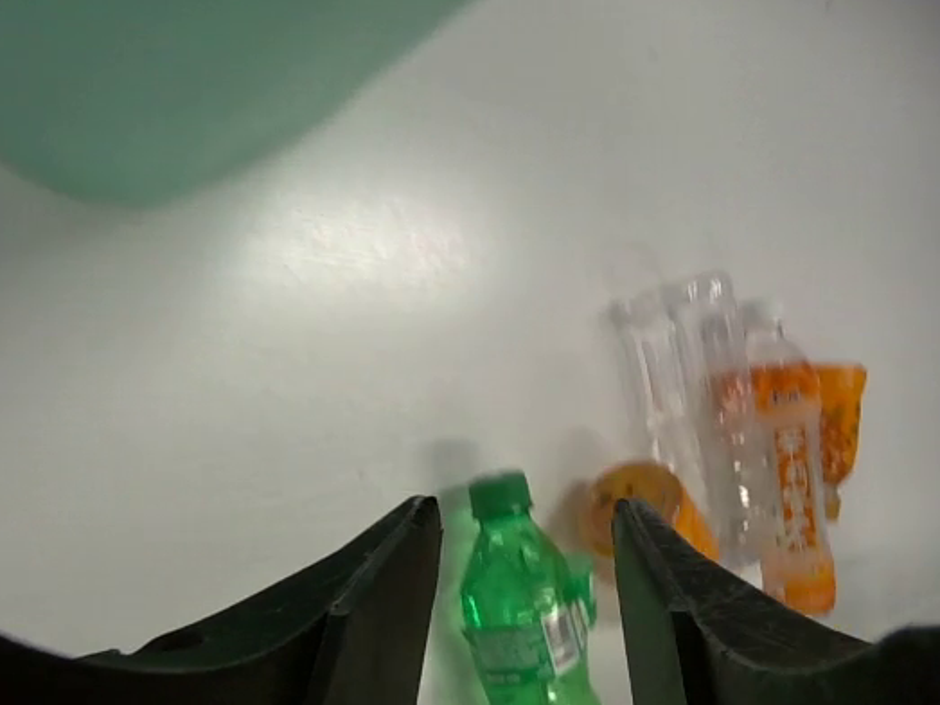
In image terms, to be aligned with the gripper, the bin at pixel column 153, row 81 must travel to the right.
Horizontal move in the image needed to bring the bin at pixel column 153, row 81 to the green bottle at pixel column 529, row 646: right.
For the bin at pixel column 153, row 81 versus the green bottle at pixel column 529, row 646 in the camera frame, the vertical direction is up.
